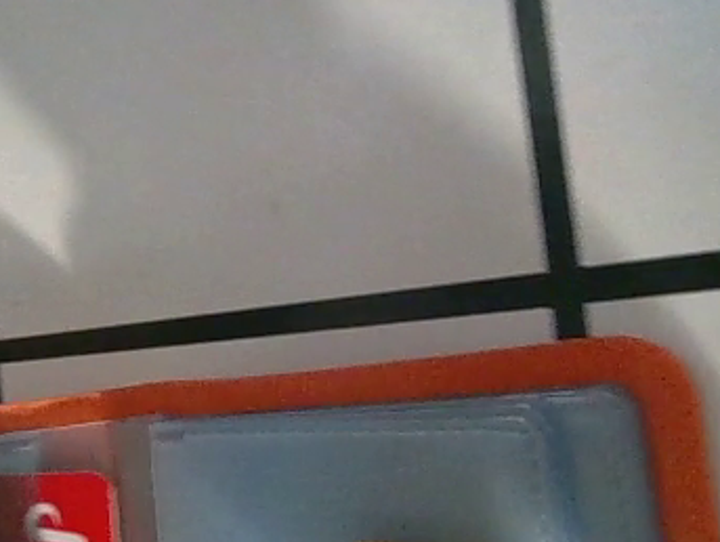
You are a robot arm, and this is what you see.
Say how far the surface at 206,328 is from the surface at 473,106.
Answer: 0.05 m.
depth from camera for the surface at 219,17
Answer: 0.11 m.
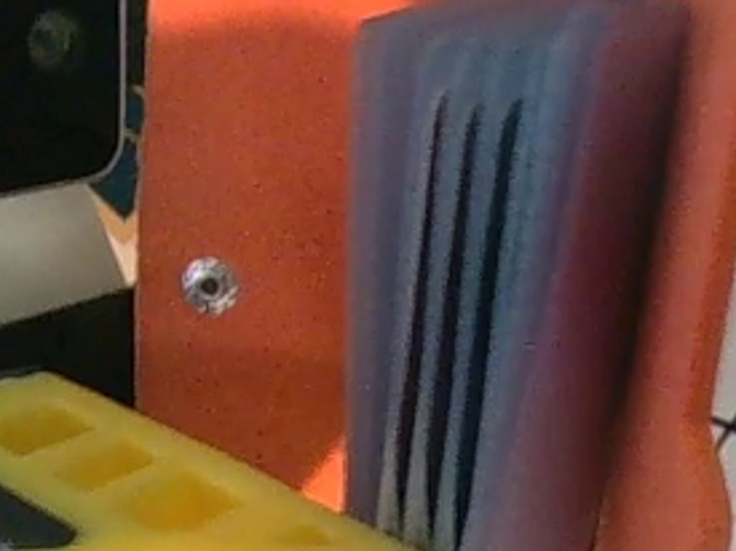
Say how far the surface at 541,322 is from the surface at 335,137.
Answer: 0.06 m.
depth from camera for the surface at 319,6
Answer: 0.14 m.
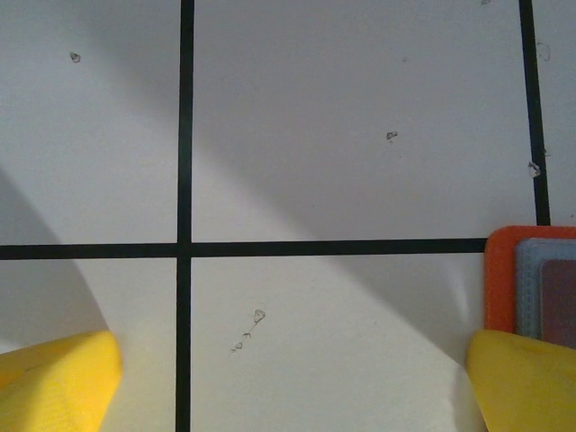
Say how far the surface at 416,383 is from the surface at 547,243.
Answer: 0.05 m.
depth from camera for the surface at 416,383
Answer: 0.09 m.
